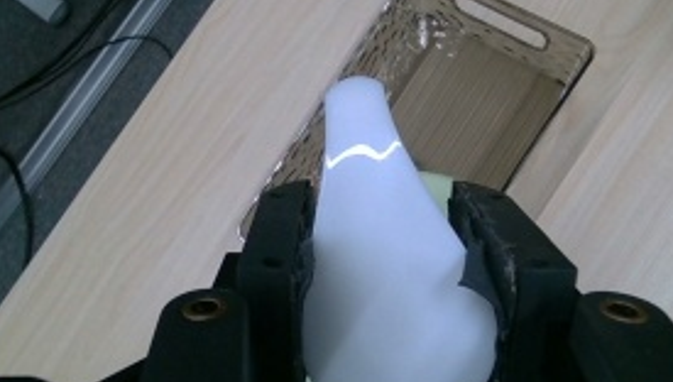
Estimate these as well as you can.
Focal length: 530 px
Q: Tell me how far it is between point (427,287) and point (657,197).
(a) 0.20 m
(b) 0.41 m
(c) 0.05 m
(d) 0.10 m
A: b
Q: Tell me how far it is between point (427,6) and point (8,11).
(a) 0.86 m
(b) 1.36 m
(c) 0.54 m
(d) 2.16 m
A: b
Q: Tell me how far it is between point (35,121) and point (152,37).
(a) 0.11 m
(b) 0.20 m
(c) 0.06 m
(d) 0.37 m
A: d
